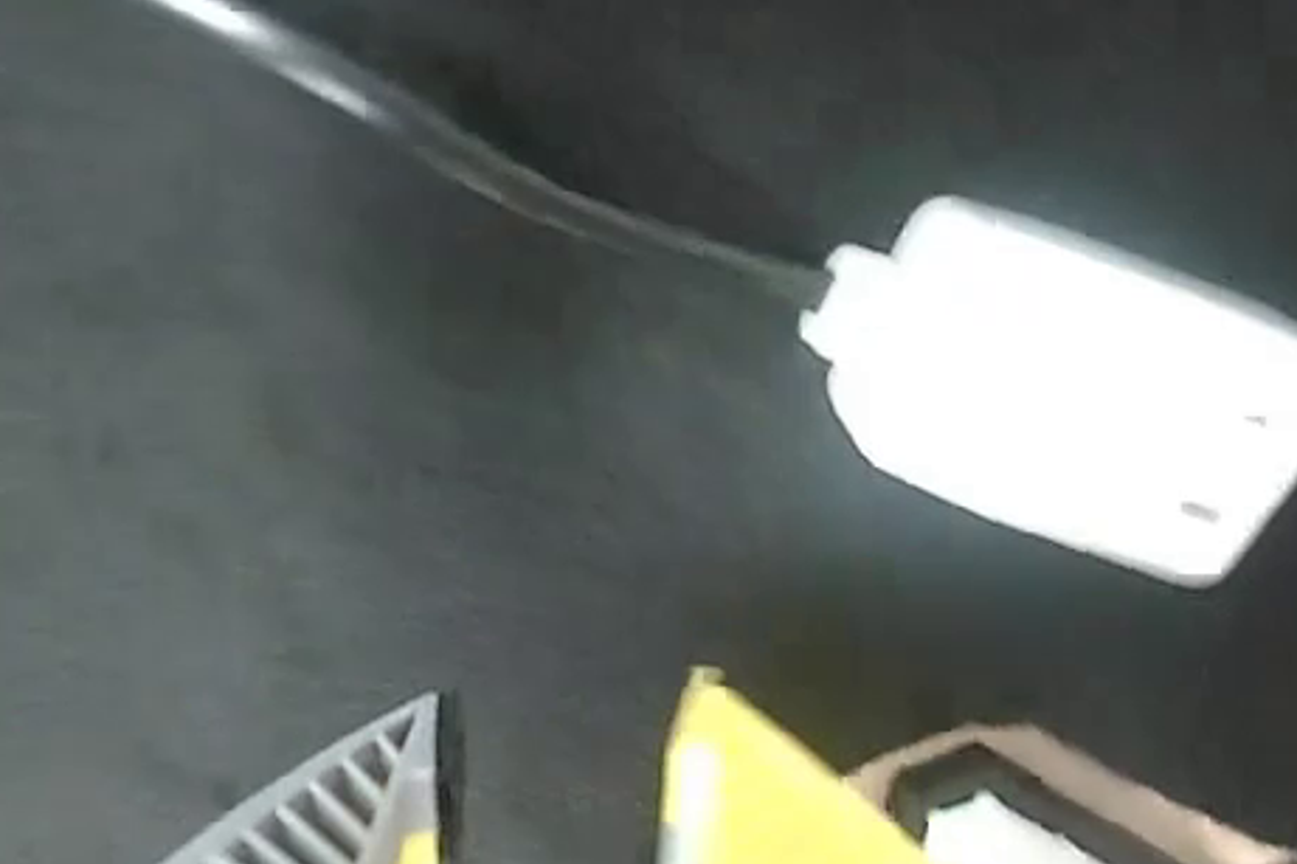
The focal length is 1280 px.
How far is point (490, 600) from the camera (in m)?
0.183
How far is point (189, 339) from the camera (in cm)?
16.2
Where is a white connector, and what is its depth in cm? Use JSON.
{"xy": [1067, 389], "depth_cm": 16.0}
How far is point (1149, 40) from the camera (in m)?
0.147
